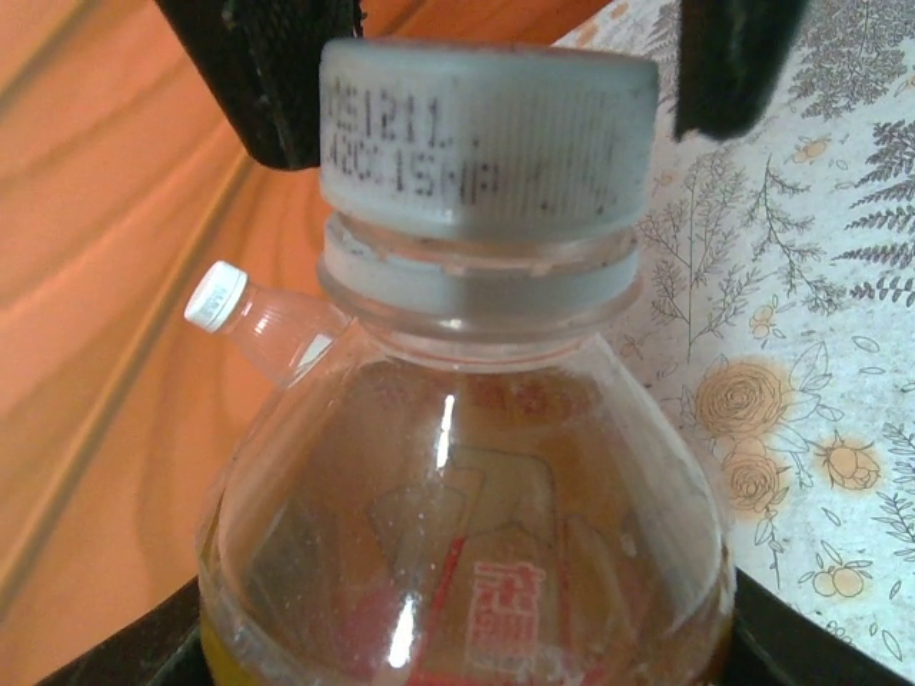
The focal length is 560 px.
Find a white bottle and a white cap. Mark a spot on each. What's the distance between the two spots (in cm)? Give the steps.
White bottle: at (278, 327), depth: about 32.8 cm
White cap: at (218, 293), depth: about 30.7 cm
Offset across the image: about 3.2 cm
Depth offset = 32.8 - 30.7 = 2.1 cm
Straight-line distance = sqrt(offset across the image^2 + depth offset^2) = sqrt(3.2^2 + 2.1^2) = 3.8 cm
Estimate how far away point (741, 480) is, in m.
0.249
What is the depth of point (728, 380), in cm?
27.7
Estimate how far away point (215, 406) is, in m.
0.579
